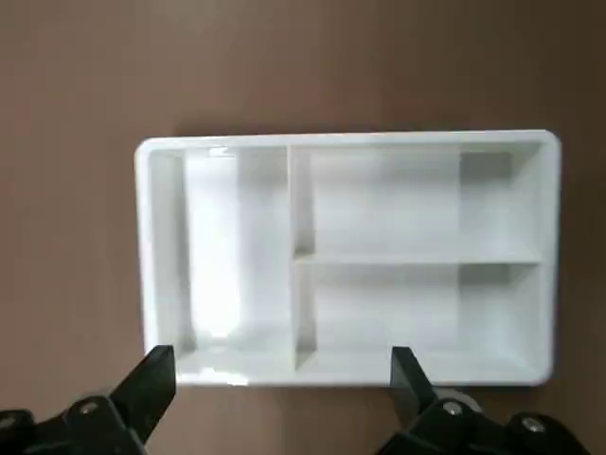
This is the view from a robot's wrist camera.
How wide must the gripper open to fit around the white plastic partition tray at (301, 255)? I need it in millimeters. About 148 millimeters, judging by the image.
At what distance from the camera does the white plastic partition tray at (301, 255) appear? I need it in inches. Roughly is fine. Looks like 9 inches.
